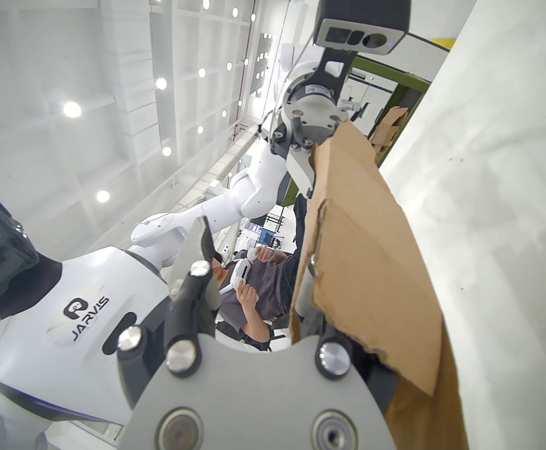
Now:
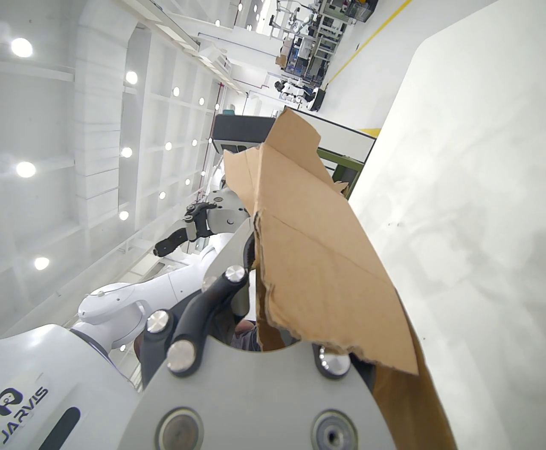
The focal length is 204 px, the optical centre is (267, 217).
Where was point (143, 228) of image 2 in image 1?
[185, 163]
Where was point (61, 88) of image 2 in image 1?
[88, 18]
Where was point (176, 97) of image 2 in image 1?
[207, 11]
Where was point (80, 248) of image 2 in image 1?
[134, 182]
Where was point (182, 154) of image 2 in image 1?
[217, 82]
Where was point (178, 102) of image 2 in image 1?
[209, 17]
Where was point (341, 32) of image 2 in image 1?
out of view
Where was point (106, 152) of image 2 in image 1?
[142, 85]
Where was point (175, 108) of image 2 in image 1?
[206, 25]
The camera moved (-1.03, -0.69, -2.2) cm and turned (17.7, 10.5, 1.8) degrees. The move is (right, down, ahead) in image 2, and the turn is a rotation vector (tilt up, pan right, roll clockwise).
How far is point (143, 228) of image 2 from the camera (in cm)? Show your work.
Match in image 1: (185, 163)
Lens distortion: small
Without the rotation = (185, 163) rotated by (-17.7, -10.5, -1.8) degrees = (140, 229)
Parallax in x = 140 - 143 = -3 px, too small to triangulate
Depth by eye ≈ 553.0 cm
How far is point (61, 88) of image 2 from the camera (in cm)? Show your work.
Match in image 1: (88, 18)
Lens distortion: too large to triangulate
Depth by eye ≈ 315.3 cm
